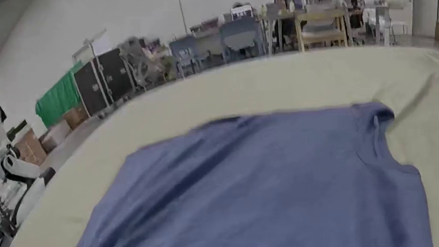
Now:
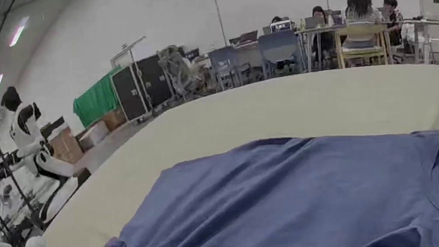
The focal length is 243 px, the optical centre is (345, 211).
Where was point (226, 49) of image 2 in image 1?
[187, 38]
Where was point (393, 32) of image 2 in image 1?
[354, 16]
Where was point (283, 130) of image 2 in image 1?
[234, 110]
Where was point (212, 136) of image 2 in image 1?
[171, 121]
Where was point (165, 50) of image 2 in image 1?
[126, 43]
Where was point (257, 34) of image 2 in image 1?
[218, 22]
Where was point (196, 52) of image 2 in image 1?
[156, 43]
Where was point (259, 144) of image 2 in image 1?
[212, 123]
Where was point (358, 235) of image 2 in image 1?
[293, 189]
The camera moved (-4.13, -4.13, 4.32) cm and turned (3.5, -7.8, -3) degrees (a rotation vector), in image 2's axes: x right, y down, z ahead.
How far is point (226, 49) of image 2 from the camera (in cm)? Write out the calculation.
Match in image 1: (187, 38)
Lens distortion: too large to triangulate
Depth by eye: about 251.3 cm
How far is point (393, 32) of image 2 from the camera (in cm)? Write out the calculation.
Match in image 1: (354, 16)
Lens distortion: too large to triangulate
Depth by eye: about 329.0 cm
